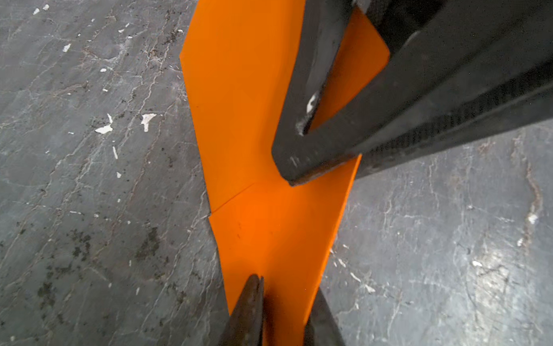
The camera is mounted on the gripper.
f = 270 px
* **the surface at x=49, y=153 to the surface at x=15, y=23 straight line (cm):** 12
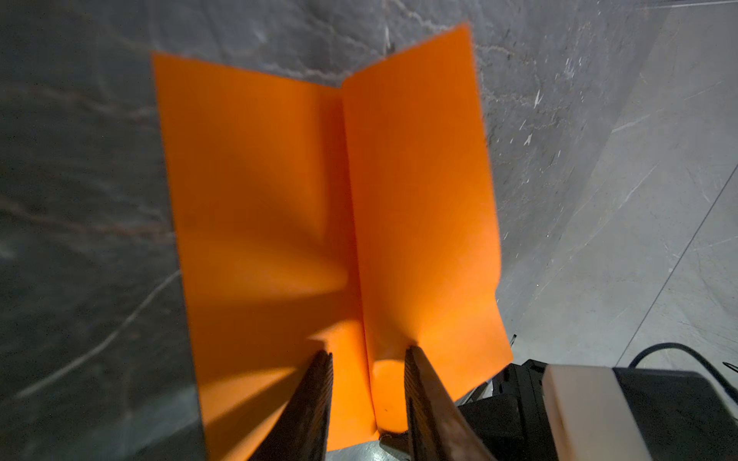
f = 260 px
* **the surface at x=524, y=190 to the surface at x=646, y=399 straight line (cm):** 15
